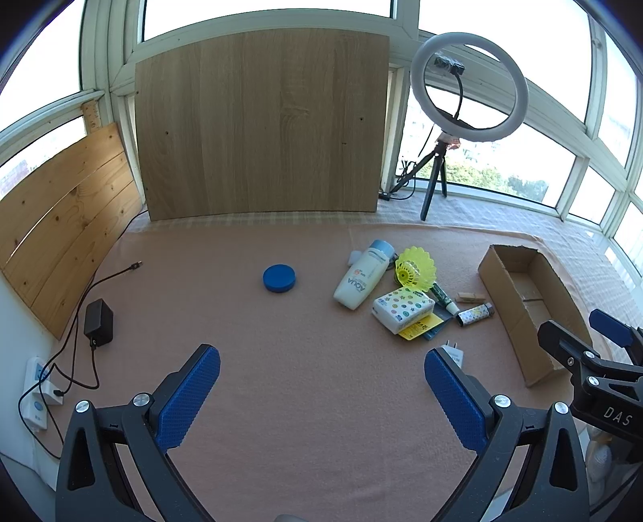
For pixel (198, 366) and the wooden board seen at (261, 125), whose distance to the camera is larger?
The wooden board seen at (261, 125)
For the patterned tissue pack seen at (403, 307) and the tripod seen at (439, 164), whose distance to the camera is larger?
The tripod
How far from the camera would you say the patterned lighter seen at (475, 314) is?
333 mm
Could you estimate how far the blue round lid seen at (279, 278) is from the camera?
358 mm
How much distance separates the camera from the open cardboard box seen at (519, 317)?
291 mm
How far does the yellow shuttlecock seen at (416, 270) lie from the point of view of this shot?
341 mm
